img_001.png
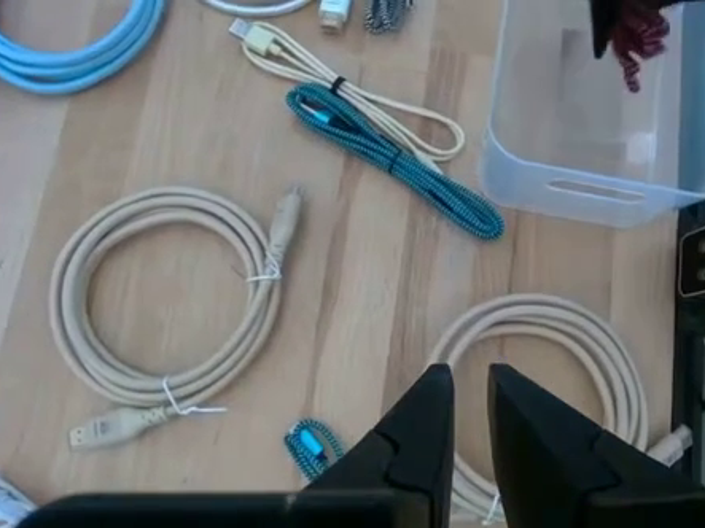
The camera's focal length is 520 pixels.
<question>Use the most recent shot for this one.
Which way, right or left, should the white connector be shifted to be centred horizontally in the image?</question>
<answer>right</answer>
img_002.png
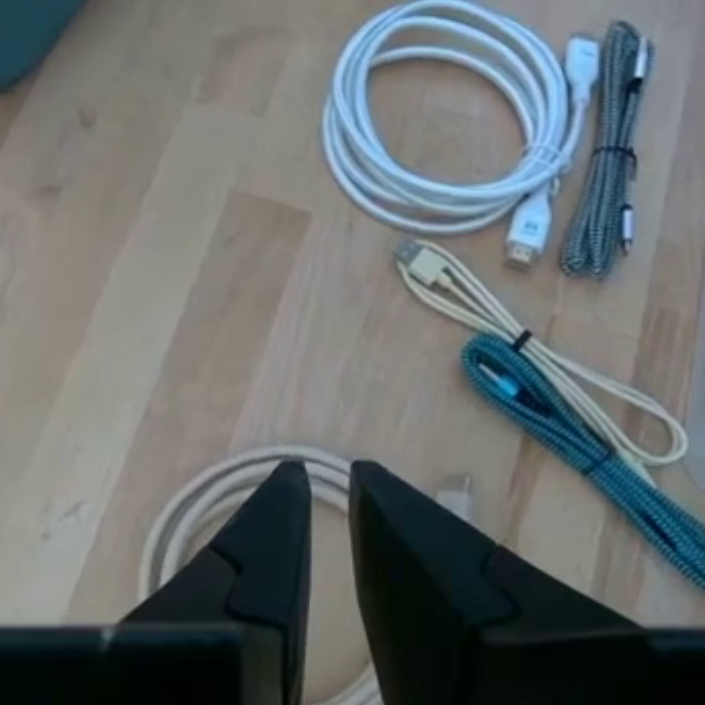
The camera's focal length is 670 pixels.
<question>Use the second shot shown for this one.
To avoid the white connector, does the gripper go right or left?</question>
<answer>left</answer>
